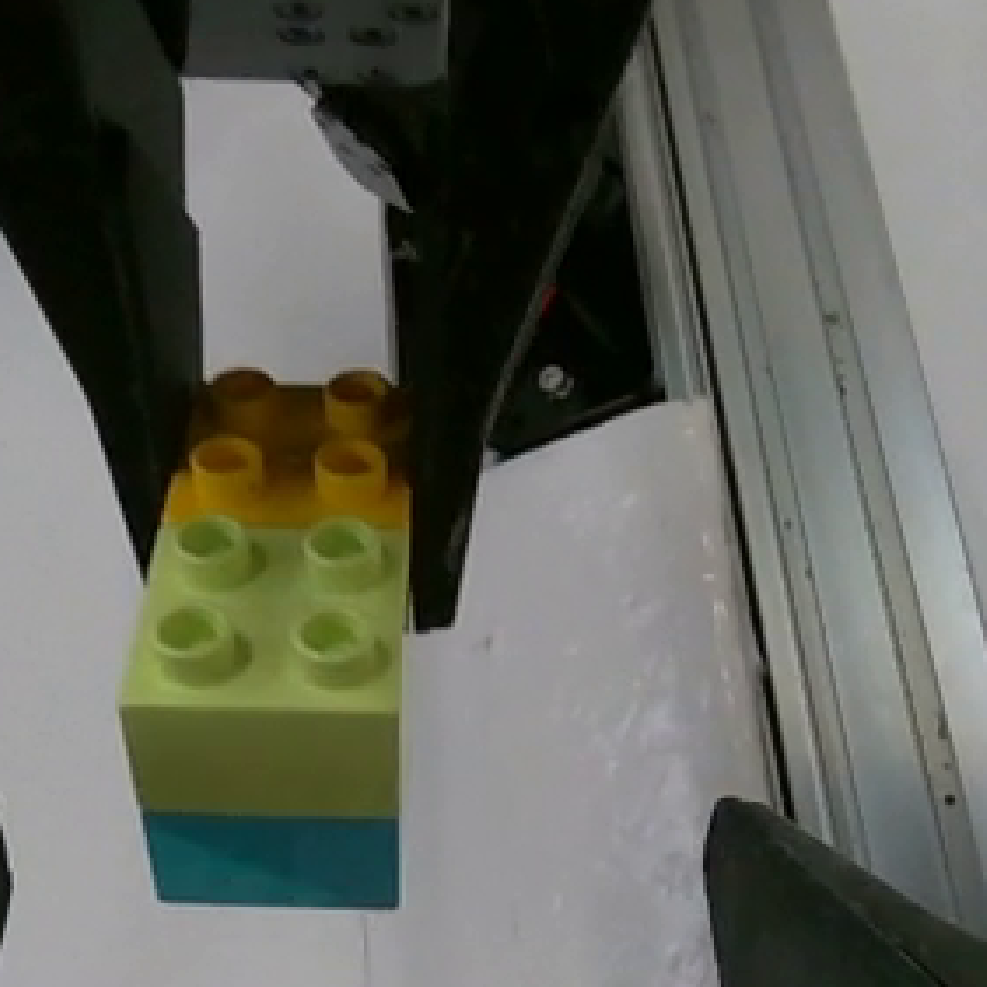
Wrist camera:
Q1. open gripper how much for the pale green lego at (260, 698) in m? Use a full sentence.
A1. The estimated width of the pale green lego at (260, 698) is 0.031 meters.

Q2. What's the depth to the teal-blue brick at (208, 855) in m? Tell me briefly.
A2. The depth of the teal-blue brick at (208, 855) is 0.170 meters.

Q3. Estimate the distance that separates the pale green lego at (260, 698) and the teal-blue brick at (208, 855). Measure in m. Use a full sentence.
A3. The distance from the pale green lego at (260, 698) to the teal-blue brick at (208, 855) is 0.028 meters.

